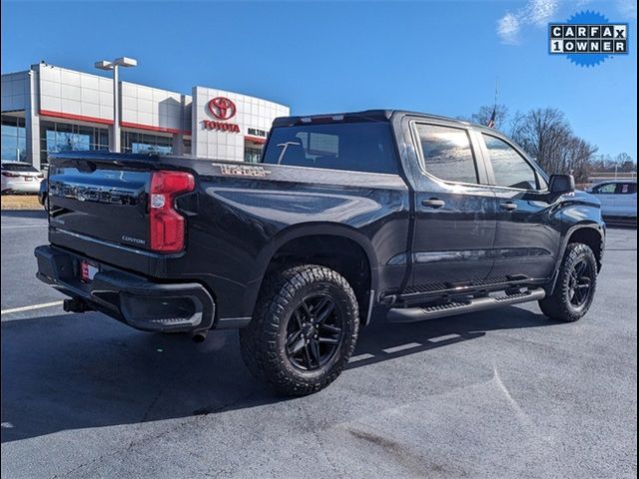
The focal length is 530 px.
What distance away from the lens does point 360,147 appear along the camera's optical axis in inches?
176

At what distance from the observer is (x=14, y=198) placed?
20.2 metres

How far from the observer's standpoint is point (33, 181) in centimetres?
2044

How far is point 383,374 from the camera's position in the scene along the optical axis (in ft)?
13.3

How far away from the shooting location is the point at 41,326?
15.4ft

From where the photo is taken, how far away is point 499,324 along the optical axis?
5.73 m

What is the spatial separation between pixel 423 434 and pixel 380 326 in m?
2.34

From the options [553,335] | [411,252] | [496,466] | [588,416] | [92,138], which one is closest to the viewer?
[496,466]

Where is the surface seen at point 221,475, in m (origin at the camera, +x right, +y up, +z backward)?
(-0.49, -1.16, -2.62)

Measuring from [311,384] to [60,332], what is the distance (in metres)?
2.42

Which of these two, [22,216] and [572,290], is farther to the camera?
[22,216]

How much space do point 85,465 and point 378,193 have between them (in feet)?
8.16

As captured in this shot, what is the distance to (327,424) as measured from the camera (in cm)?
321

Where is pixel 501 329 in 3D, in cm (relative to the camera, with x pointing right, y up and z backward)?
(188, -93, -550)

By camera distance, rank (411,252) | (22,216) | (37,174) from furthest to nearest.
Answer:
(37,174) > (22,216) > (411,252)

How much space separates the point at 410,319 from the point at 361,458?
4.73ft

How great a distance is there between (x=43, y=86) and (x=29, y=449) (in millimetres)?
32409

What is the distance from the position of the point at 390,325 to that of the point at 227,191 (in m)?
2.96

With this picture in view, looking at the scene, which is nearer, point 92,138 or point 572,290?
point 572,290

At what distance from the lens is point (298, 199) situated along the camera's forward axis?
3.42 metres

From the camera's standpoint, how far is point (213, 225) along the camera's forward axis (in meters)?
3.04

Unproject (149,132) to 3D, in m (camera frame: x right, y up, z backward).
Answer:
(-11.84, 7.47, -37.00)

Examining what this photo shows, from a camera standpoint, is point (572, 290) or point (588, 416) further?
point (572, 290)
